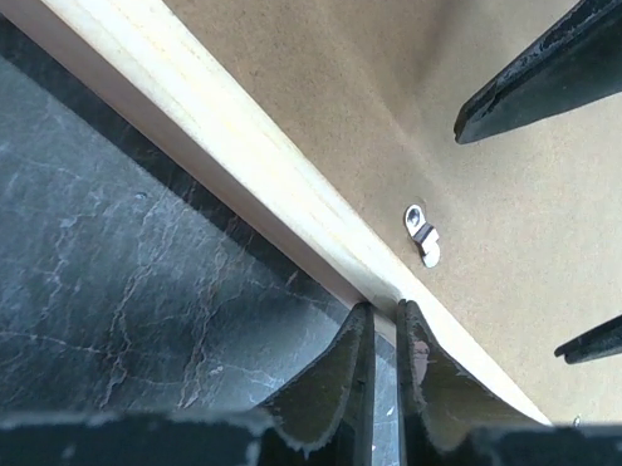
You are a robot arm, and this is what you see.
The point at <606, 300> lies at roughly 26.7 centimetres from the camera.
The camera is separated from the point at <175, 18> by 9.8 centimetres.
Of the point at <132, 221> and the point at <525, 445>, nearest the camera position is the point at <525, 445>.
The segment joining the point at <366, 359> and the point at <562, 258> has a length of 15.9 centimetres.
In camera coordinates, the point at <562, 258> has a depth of 22.6 centimetres.
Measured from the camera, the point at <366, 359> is 10.3 centimetres away.
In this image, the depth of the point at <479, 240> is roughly 18.2 centimetres.
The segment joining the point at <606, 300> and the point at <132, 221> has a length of 24.6 centimetres.
